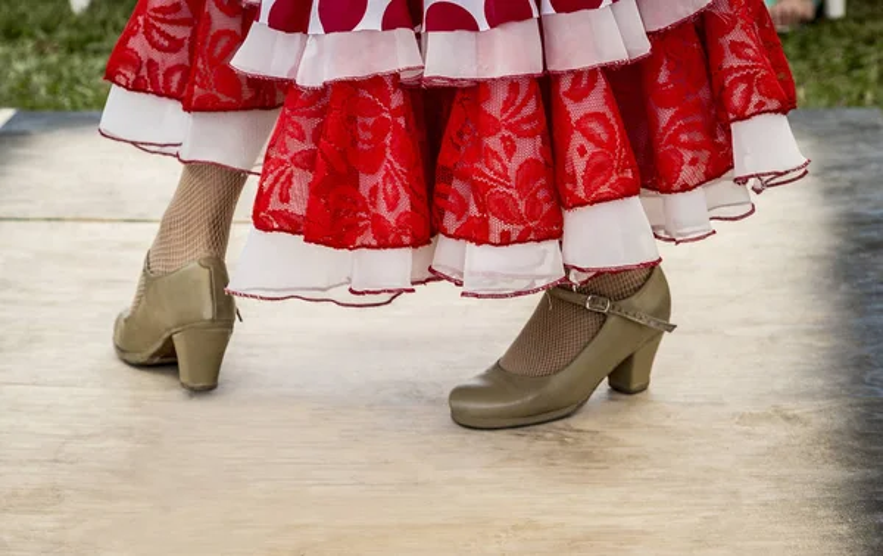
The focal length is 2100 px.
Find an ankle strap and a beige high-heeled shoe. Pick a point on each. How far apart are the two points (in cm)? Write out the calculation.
Ankle strap: pixel (611, 309), depth ≈ 198.7 cm
Beige high-heeled shoe: pixel (584, 371), depth ≈ 199.2 cm
Difference across the image ≈ 6.4 cm
Depth difference = 199.2 - 198.7 = 0.5 cm
Total distance = √(difference across the image² + depth difference²) = √(6.4² + 0.5²) = 6.4 cm
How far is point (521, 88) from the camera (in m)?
1.805
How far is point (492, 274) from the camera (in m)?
1.827
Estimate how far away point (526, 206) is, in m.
1.819
